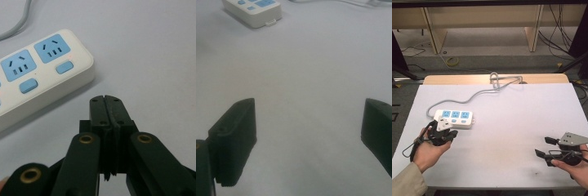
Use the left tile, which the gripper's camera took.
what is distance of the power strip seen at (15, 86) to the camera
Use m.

Around 0.18 meters

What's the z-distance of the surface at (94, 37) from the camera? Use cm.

Around 25 centimeters

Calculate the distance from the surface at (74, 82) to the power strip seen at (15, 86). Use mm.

Around 63 millimeters

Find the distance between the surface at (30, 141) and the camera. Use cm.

Around 19 centimeters

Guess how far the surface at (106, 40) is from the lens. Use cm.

Around 25 centimeters

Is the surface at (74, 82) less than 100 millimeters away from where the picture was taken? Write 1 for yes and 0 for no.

0

